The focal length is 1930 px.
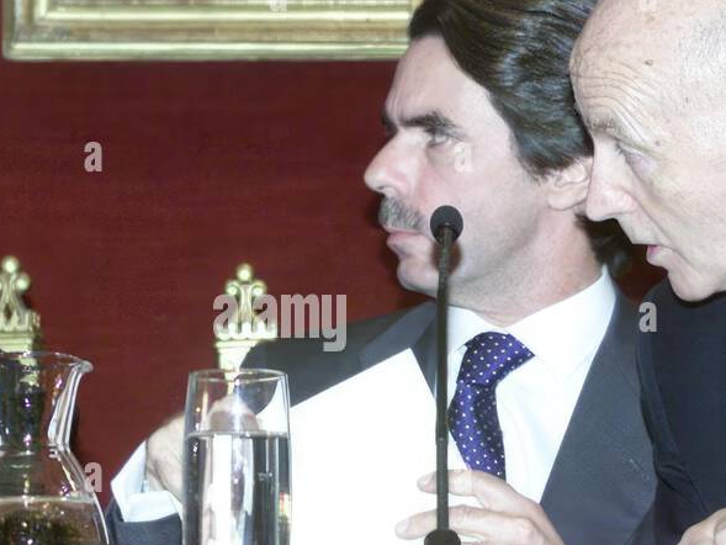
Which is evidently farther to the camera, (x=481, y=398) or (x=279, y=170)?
(x=279, y=170)

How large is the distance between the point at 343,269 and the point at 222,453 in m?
1.43

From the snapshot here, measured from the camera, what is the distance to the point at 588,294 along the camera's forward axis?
272 cm

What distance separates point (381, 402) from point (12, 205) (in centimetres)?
100

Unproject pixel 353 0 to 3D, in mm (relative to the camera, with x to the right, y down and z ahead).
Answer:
(-16, -424, 3041)

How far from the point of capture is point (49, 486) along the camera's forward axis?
5.22 feet

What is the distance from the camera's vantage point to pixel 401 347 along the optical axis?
2.66 meters

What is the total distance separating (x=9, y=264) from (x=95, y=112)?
0.28m

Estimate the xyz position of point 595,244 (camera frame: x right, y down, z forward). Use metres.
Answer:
(0.34, -0.04, 2.86)

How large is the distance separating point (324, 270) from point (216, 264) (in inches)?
6.8

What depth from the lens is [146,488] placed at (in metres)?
2.29

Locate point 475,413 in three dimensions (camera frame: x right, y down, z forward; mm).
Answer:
(143, 180, 2465)

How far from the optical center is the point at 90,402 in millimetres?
3030

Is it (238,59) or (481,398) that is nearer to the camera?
(481,398)

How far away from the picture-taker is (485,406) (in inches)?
97.8

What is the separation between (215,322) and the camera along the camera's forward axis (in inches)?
120

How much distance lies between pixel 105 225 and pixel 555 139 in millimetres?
740

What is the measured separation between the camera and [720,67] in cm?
212

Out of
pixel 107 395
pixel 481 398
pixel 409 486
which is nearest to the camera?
pixel 409 486

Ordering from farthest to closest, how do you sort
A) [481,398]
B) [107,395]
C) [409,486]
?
[107,395], [481,398], [409,486]

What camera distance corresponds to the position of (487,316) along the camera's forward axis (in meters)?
2.86

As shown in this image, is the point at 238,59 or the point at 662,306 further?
the point at 238,59

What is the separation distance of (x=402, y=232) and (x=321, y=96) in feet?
1.32
